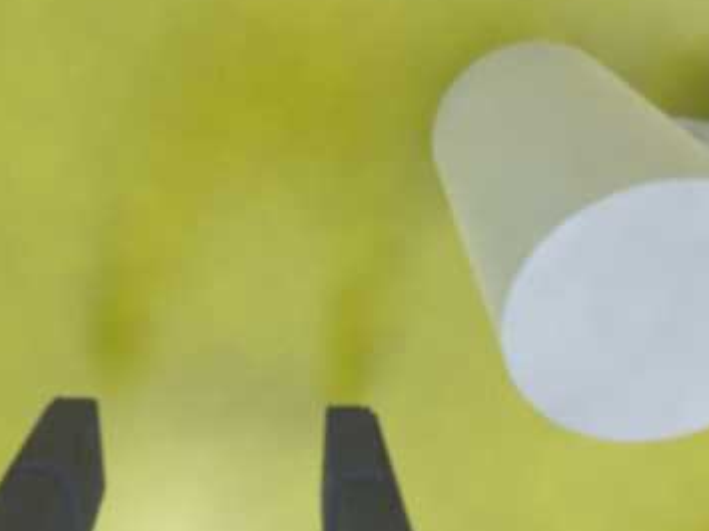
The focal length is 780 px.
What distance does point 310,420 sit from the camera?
13.4 cm

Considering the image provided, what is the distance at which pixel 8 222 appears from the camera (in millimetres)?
115

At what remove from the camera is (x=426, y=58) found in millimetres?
106

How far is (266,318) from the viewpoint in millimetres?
124

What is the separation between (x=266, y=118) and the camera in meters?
0.109

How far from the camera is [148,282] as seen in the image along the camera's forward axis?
0.120 m

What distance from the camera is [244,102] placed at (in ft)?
0.353

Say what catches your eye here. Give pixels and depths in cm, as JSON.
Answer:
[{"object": "cylinder", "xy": [618, 250], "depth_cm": 6.5}]

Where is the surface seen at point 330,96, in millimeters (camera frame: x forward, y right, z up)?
(108, -3, 23)

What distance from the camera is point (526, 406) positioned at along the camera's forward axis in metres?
0.134
